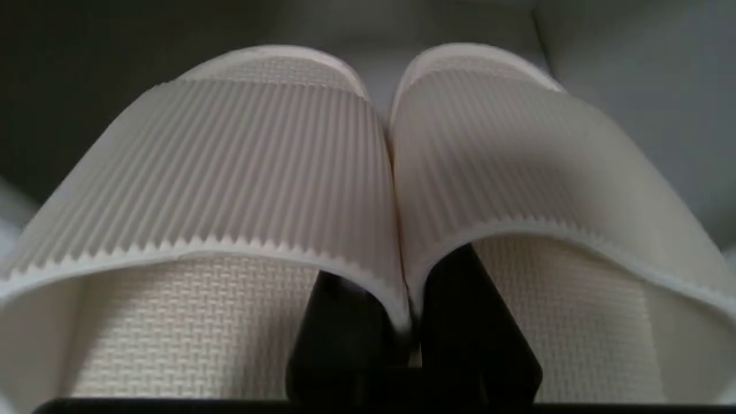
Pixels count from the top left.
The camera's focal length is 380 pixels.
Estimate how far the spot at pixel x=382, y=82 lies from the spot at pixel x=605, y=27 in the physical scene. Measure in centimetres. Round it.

15 cm

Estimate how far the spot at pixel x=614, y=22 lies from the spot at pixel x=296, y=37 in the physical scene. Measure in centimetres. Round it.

22 cm

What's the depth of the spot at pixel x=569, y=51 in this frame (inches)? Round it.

11 in.

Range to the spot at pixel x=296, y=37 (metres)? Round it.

Its depth is about 0.30 m.

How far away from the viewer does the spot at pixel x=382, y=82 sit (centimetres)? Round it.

Depth: 28 cm.

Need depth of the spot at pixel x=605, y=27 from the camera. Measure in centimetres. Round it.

23 cm, roughly.

